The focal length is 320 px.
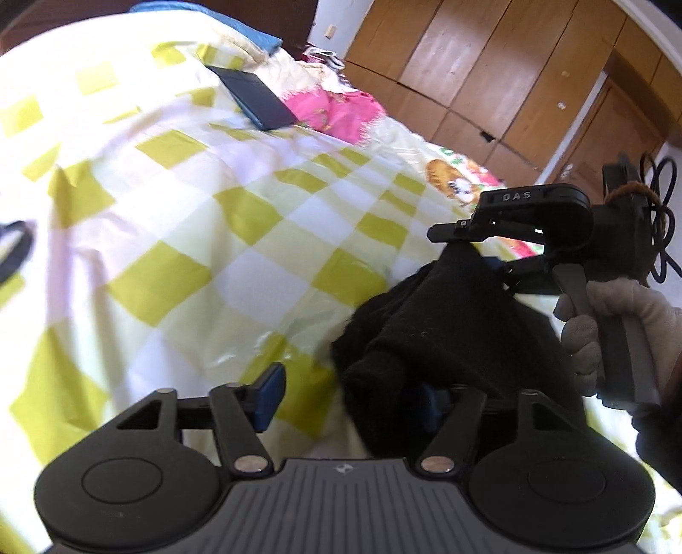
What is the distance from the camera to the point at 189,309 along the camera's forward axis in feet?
0.53

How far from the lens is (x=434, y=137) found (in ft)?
6.37

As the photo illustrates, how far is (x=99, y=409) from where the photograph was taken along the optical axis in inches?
4.02

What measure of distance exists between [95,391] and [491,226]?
0.26 metres

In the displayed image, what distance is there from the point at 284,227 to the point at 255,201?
0.04 metres

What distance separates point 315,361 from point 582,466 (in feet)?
0.49

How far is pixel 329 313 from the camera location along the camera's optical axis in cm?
20.8

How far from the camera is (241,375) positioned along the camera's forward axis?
0.505 ft

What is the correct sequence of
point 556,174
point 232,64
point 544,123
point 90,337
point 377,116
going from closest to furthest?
point 90,337 < point 232,64 < point 377,116 < point 544,123 < point 556,174

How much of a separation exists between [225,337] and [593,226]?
0.24 metres

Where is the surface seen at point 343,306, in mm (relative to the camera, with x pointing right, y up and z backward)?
(1, -8, -217)

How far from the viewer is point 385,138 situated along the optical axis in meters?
0.78

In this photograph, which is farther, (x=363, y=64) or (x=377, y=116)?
(x=363, y=64)

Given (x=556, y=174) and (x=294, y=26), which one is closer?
(x=294, y=26)

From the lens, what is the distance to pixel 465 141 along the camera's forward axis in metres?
1.89

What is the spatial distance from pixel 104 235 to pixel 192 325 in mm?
89

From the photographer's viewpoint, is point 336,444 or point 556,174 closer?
point 336,444

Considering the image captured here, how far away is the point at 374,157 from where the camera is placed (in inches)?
20.93

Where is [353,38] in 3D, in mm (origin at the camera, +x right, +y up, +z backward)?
(75, 1793, -1680)

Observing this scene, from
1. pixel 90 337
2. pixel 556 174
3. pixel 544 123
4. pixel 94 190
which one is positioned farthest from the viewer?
pixel 556 174

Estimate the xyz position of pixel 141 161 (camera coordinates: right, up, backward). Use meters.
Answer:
(-0.164, 0.108, -0.203)

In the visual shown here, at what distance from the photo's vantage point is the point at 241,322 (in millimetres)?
174

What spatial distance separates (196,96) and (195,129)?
9.2 centimetres
